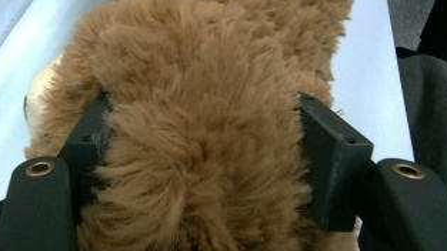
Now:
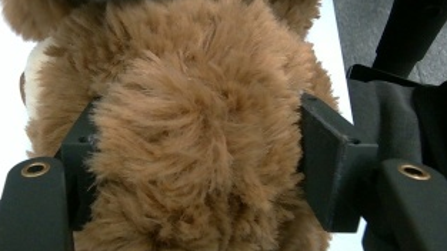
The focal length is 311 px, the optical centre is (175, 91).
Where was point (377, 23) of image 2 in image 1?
[423, 24]
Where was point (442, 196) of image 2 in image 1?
on the gripper
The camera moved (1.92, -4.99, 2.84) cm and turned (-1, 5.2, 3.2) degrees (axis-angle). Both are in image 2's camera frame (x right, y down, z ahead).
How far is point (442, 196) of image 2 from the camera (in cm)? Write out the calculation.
In image 1: it moves with the camera, so can't triangulate
Depth by eye ≈ 5.8 cm
